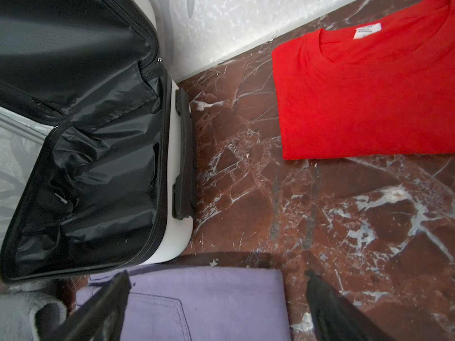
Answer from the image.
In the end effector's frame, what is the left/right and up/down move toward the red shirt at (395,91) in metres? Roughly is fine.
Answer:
0.23 m right and 0.06 m up, then it's aligned.
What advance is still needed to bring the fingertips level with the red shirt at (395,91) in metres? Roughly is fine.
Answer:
Something like 0.20 m.
